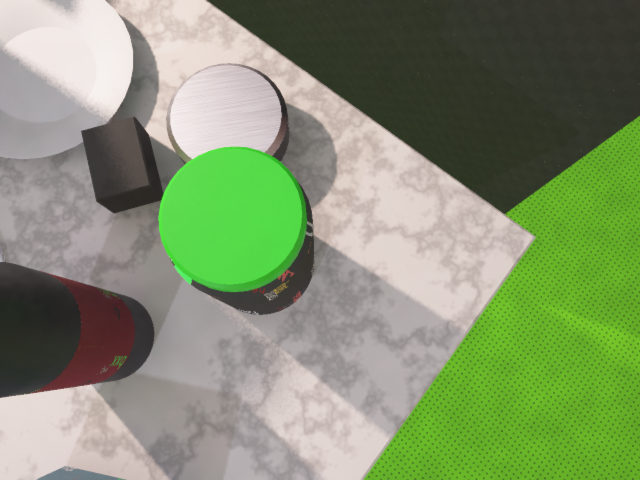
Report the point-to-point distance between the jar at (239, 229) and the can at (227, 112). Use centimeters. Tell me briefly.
14.9 cm
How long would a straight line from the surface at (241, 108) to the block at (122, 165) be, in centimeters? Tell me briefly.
~9.0 cm
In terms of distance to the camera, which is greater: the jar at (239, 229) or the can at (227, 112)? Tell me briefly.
Farther: the can
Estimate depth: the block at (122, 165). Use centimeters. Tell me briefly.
Roughly 35.4 cm from the viewpoint.
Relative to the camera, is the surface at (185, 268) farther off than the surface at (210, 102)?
No.
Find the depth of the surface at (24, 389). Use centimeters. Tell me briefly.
22.9 cm.
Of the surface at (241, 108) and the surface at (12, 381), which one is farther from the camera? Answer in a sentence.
The surface at (241, 108) is further.
